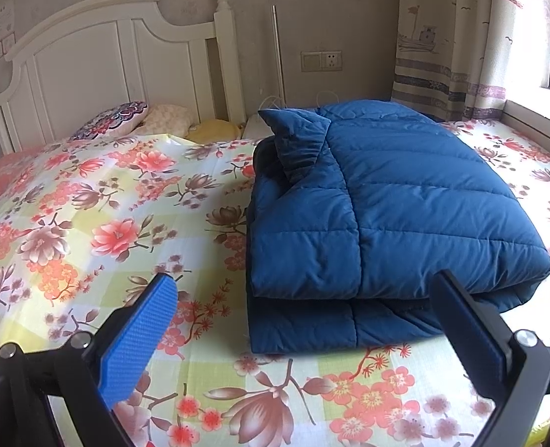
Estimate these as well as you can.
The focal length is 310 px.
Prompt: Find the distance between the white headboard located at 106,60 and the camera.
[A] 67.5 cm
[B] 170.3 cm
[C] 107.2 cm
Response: C

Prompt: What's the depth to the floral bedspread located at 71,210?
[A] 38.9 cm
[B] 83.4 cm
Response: A

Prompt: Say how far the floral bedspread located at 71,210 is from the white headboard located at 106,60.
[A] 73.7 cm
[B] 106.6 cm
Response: B

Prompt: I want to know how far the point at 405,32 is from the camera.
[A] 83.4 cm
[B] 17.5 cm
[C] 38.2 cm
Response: A

